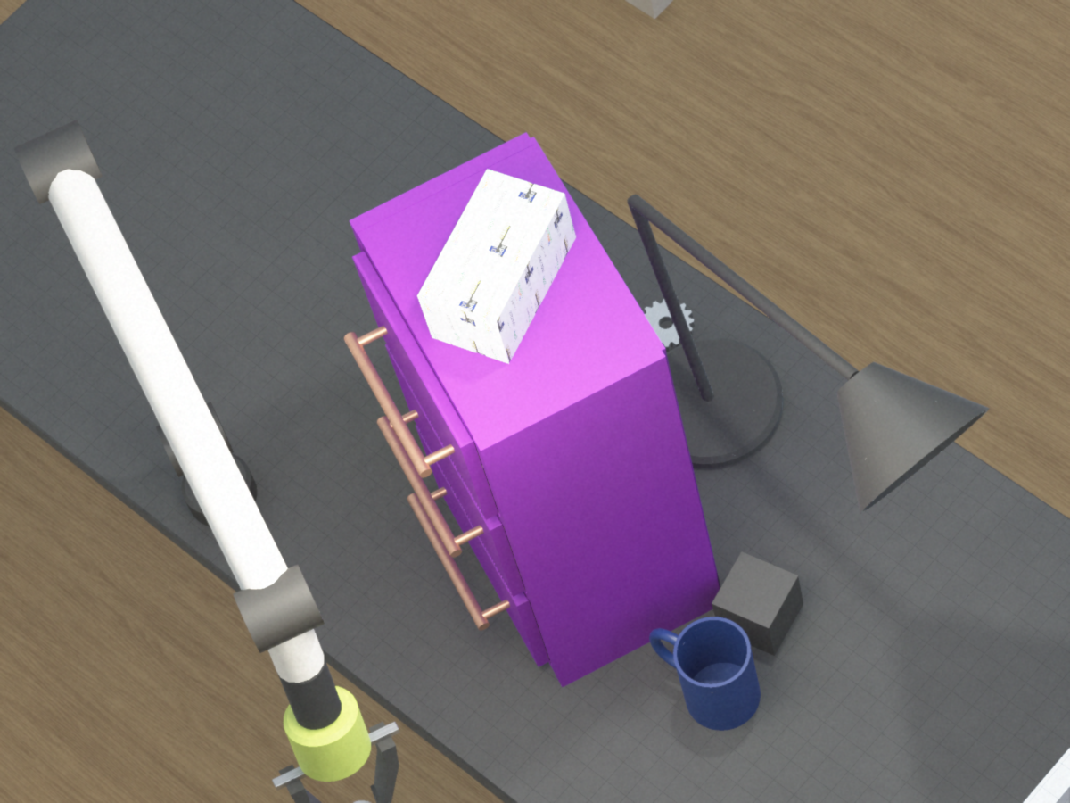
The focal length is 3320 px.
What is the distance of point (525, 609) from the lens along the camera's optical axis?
2.968 meters

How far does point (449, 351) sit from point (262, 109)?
2.612ft

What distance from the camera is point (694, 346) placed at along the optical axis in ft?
10.230

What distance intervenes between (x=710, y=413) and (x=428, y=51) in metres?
1.512

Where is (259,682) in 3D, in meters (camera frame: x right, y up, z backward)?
(-0.343, -0.348, -4.119)

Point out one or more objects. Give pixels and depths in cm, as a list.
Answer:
- mug (712, 671): 304.9 cm
- block (760, 601): 301.6 cm

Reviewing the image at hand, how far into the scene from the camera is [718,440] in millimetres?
3153

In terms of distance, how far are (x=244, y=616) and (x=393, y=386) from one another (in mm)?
666

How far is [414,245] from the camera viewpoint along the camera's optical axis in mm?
2789

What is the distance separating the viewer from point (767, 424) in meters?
3.153

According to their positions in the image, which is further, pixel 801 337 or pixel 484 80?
pixel 484 80

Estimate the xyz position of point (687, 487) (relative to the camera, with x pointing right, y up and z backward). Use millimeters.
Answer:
(132, -75, -2882)

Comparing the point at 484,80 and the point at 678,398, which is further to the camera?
the point at 484,80

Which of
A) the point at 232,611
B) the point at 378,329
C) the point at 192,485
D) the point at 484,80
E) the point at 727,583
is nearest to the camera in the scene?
the point at 192,485

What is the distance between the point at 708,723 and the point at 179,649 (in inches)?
50.92

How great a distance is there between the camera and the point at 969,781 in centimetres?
296.2

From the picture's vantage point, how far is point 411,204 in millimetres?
2809

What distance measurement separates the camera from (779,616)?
118.88 inches
